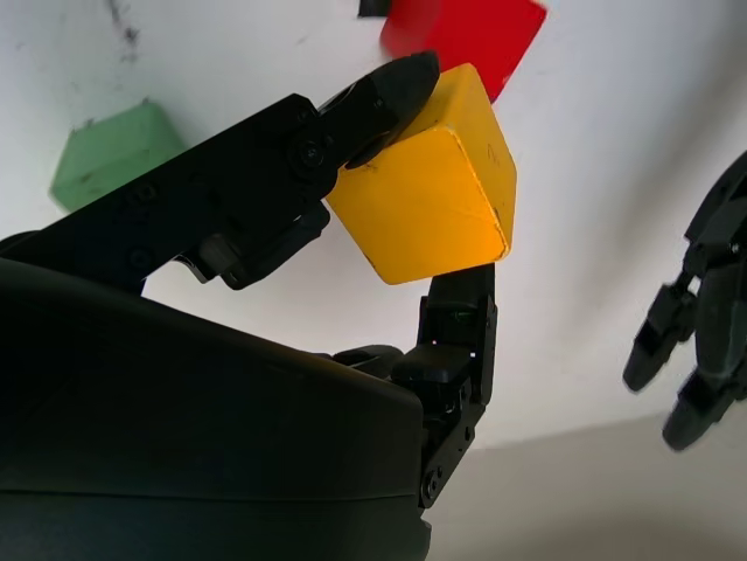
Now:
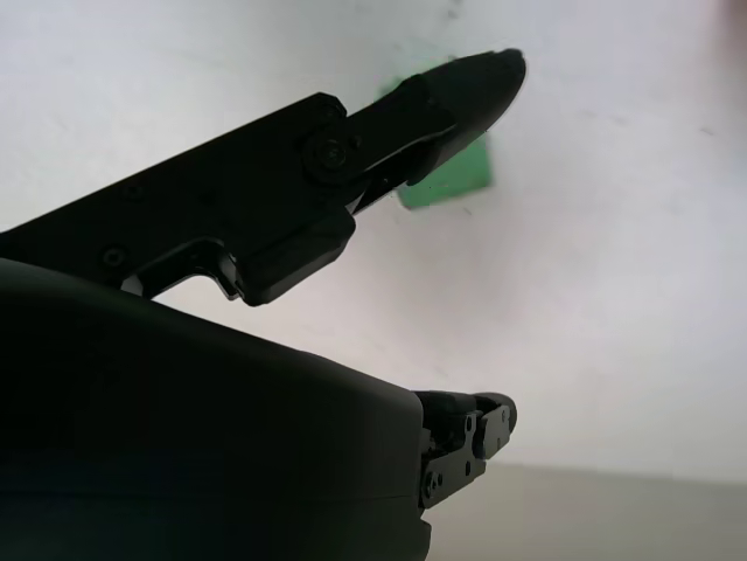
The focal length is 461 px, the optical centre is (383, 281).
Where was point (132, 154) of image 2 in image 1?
out of view
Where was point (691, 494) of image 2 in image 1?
[492, 469]
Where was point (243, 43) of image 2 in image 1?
out of view
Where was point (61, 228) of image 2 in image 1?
on the gripper
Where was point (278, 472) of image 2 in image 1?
on the gripper
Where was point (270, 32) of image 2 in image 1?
out of view
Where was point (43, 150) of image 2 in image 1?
out of view
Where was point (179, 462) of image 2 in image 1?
on the gripper
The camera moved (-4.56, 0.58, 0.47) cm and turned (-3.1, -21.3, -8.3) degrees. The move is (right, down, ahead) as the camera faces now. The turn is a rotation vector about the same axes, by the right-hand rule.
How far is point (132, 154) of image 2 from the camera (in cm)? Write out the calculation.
Same point in image 1: out of view, so can't triangulate
Estimated depth ~ 30.1 cm
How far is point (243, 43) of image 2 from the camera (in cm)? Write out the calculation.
Same point in image 1: out of view, so can't triangulate
Estimated depth ~ 24.1 cm
